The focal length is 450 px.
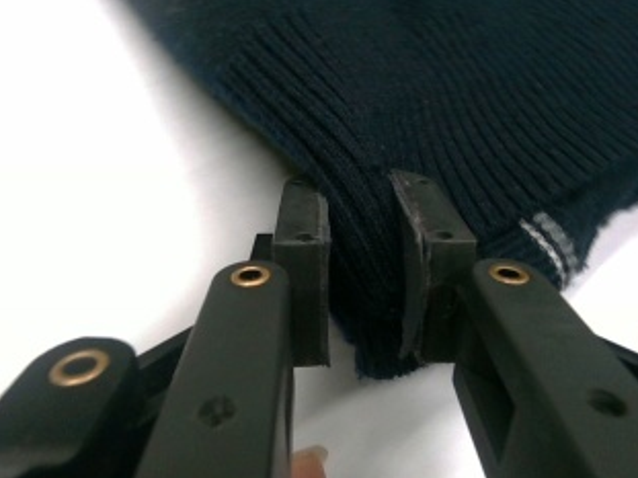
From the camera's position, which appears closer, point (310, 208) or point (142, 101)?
point (310, 208)

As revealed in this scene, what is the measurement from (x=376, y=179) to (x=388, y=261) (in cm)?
2.3

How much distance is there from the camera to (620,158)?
136 millimetres

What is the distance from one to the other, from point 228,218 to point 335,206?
0.160 ft

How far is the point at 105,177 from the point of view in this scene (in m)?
0.14

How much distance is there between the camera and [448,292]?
0.09 m

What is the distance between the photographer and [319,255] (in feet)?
0.27

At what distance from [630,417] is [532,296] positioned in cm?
2.4

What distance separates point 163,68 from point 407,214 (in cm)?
11.2

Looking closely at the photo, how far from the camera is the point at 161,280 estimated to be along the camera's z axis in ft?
0.43

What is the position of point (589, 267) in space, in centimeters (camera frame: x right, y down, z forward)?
(9.1, 1.0, 14.6)

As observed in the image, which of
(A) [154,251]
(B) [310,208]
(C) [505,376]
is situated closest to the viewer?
(C) [505,376]

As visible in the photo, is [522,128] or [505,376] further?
[522,128]

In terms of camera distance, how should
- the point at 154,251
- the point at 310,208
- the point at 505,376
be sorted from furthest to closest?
the point at 154,251 > the point at 310,208 > the point at 505,376

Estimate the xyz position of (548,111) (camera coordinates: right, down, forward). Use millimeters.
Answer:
(77, -43, 146)

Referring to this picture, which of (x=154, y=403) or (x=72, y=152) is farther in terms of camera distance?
(x=72, y=152)

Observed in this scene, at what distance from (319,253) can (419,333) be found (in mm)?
27

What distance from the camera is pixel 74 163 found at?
14.2cm

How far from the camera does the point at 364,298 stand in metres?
0.10

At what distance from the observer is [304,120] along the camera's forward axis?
11.9cm

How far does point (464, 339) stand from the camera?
8.3 centimetres

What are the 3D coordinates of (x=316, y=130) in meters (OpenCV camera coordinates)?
(0.000, -0.029, 0.119)

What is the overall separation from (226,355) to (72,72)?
0.14m
